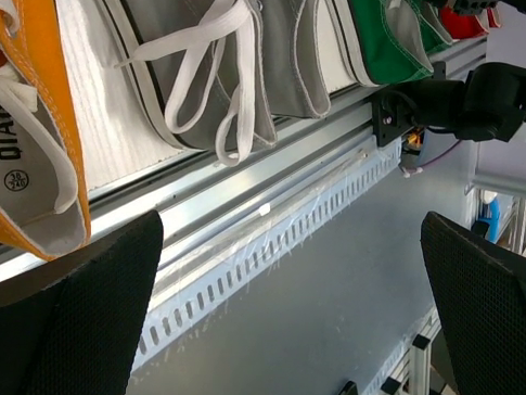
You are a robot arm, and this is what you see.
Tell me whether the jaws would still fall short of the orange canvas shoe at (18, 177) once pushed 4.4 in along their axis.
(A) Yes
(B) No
B
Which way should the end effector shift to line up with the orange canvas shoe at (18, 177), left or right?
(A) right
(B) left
B
